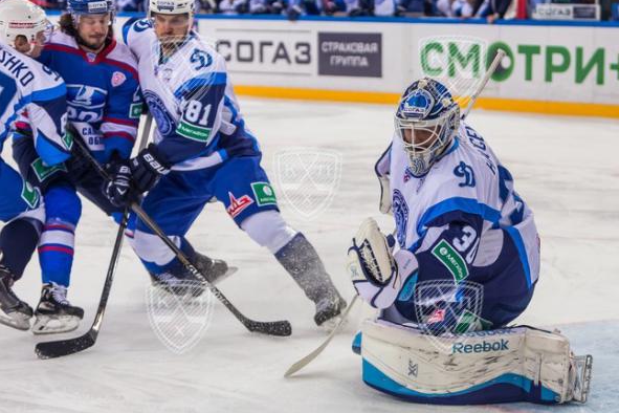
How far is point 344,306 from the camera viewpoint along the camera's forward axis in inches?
265

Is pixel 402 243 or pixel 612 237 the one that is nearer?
pixel 402 243

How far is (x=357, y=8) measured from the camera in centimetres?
1704

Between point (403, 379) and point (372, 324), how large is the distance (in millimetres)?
174

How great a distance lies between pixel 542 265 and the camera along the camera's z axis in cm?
811

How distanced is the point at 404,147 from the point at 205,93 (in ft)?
4.26

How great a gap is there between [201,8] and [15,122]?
476 inches

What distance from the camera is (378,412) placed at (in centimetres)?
530

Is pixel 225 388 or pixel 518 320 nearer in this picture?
pixel 225 388

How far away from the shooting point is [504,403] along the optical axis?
5.36 metres

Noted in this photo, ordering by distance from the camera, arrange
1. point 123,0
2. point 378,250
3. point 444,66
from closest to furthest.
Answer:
point 378,250, point 444,66, point 123,0

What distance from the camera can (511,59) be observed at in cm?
1565

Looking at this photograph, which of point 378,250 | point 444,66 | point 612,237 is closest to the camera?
point 378,250

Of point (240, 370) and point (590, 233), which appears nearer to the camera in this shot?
point (240, 370)

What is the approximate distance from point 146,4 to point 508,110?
460 centimetres

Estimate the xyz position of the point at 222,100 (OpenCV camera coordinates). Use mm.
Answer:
(-267, -326, 6627)

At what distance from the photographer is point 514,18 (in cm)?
1557

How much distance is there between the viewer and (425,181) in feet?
17.5

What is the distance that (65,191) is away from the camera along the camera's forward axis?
6809 mm

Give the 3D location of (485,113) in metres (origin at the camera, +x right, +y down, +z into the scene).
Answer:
(1.28, -0.67, 15.69)

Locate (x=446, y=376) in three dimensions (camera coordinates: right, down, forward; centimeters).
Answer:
(34, 42, 528)

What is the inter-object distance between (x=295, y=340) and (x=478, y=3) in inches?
383

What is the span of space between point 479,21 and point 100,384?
10.3 meters
